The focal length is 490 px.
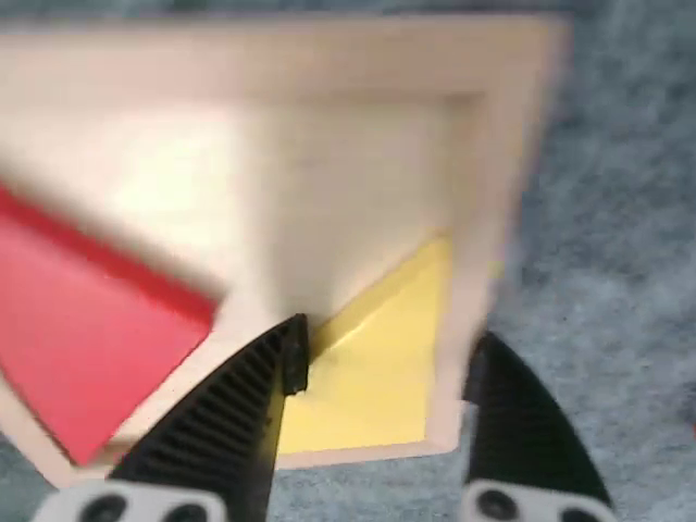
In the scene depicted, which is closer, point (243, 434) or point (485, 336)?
point (243, 434)

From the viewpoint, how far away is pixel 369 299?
0.12m

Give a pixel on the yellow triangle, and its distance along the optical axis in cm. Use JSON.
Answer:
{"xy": [381, 371], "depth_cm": 13.2}

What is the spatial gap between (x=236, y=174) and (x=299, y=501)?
0.14 m

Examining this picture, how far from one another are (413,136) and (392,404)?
0.274 feet

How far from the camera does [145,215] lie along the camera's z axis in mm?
99

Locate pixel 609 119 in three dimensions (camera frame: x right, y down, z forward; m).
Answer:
(0.044, -0.025, 0.088)

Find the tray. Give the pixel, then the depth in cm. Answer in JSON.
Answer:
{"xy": [327, 56], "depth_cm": 7.8}

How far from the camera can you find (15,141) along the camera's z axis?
8.6 centimetres

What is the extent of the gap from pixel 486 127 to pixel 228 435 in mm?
72

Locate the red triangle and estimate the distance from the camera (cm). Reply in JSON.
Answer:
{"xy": [88, 338], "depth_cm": 11.3}

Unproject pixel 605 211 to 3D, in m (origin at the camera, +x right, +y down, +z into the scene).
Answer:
(0.051, -0.010, 0.102)

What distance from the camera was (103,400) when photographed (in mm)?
129

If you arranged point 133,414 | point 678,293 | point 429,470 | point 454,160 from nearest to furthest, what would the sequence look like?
1. point 454,160
2. point 678,293
3. point 133,414
4. point 429,470

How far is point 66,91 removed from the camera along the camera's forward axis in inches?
3.14

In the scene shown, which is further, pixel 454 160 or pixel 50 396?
pixel 50 396

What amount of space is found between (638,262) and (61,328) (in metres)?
0.13

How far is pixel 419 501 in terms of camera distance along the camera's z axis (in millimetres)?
187

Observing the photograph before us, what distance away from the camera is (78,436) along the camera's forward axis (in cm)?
13.9

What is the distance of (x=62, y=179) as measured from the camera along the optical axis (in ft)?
0.30
